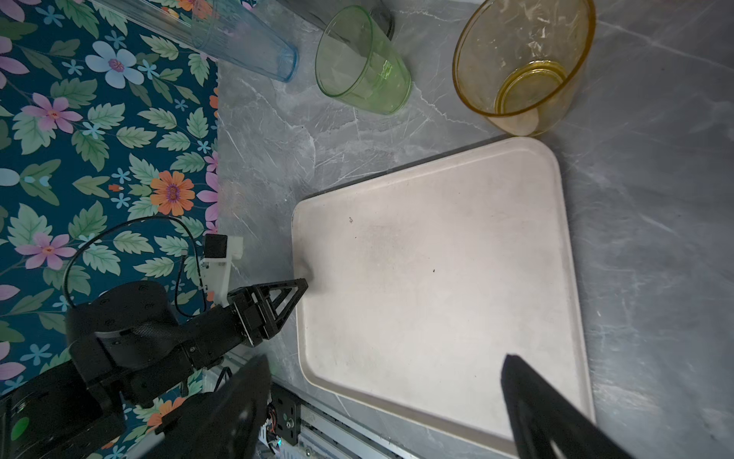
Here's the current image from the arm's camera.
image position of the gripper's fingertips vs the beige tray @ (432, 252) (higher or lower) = lower
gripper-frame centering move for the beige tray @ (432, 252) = 0.06 meters to the right, 0.07 meters down
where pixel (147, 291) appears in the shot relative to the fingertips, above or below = above
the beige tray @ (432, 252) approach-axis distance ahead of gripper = 0.19 meters
